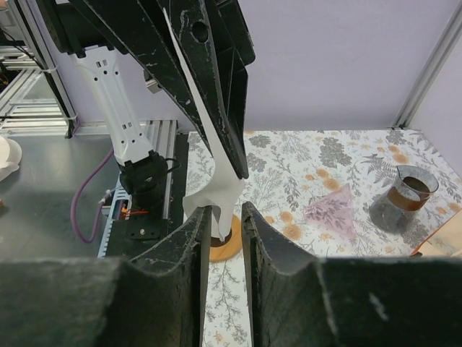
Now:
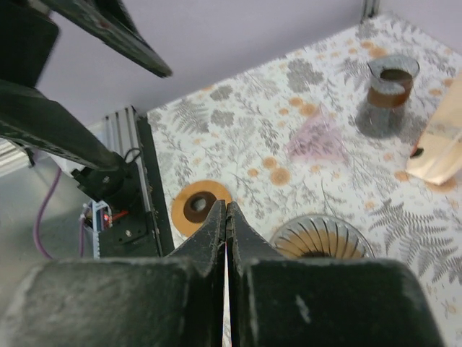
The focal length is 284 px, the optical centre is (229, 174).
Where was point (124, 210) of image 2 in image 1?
[144, 210]
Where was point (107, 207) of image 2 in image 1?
[127, 200]
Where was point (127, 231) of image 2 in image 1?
[142, 230]
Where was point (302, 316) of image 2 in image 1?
on the gripper
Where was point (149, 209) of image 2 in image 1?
[166, 217]
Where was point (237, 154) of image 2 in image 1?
[259, 198]
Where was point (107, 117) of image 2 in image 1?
[151, 121]
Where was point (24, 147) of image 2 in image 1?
[69, 118]
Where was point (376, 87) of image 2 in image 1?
[398, 188]
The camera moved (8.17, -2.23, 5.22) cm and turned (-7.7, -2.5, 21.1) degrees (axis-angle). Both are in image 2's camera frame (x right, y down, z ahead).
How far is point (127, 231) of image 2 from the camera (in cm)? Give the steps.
In image 1: (142, 230)
Lens distortion: small
Corrected for the turn = (142, 230) rotated by (7.7, 2.5, -21.1) degrees = (175, 216)
Disparity in x = 175 − 127 = 48 px
Pixels from centre = 175 − 229 = -54 px
Depth = (focal length × move right − pixels from centre × move ahead) ÷ disparity = (284 × 8.17 − (-54) × 5.22) ÷ 48 = (2320.28 − (-281.88)) ÷ 48 = 2602.16 ÷ 48 = 54.2 cm
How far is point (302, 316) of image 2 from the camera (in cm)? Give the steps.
In image 1: it moves with the camera, so can't triangulate
Depth by eye ≈ 3.0 cm
